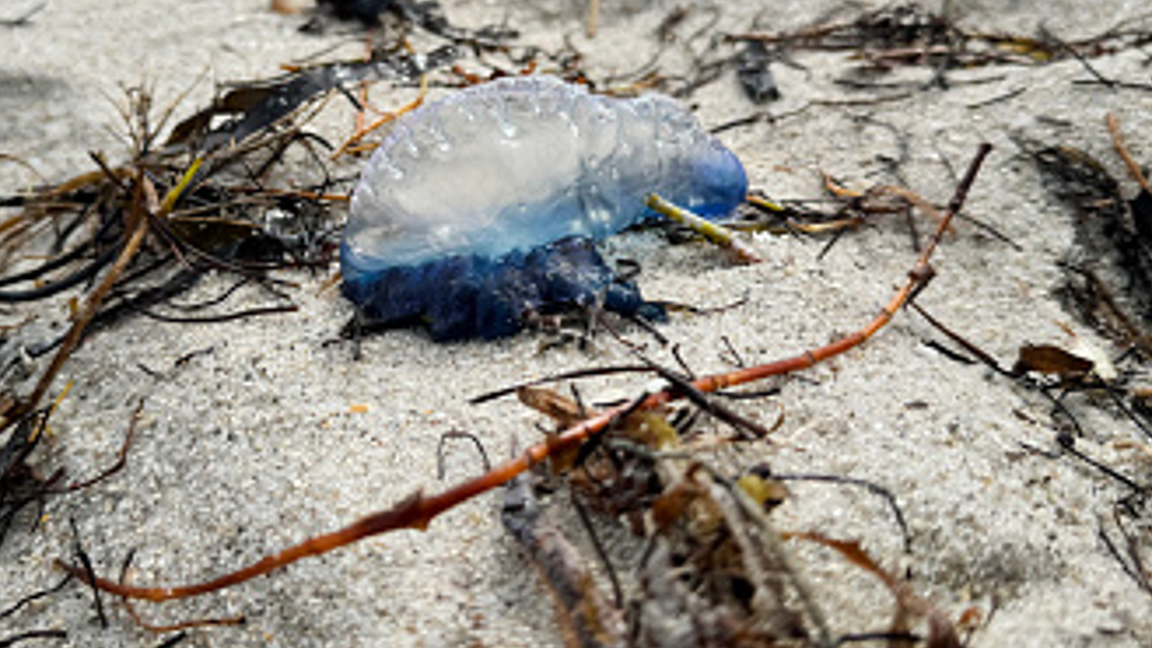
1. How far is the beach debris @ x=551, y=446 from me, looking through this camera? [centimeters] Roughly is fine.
29cm.
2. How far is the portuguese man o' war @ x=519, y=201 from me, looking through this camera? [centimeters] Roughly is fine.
35cm.
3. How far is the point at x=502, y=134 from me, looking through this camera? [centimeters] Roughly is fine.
36cm.
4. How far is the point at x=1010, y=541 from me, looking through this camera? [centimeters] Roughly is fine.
28cm.
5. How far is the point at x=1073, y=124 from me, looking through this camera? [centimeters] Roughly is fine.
40cm.
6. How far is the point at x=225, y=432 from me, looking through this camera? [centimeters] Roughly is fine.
32cm.
